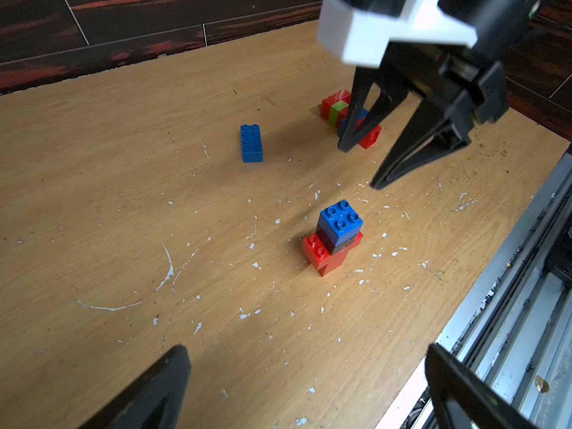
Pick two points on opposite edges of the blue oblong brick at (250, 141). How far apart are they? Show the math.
Actual size ~ 6.5 cm
Opposite edges: (249, 124), (253, 162)
Size in the image = sqrt((253 - 249)**2 + (162 - 124)**2) = 38 px
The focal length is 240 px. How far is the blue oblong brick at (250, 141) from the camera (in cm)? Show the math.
Depth = focal length * actual size / size in the image = 240 * 6.5 / 38 = 41.1 cm
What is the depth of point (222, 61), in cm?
53.8
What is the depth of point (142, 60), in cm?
50.6
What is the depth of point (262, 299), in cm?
28.2
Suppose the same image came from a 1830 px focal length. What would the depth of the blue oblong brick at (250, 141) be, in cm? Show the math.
Depth = focal length * actual size / size in the image = 1830 * 6.5 / 38 = 313.0 cm
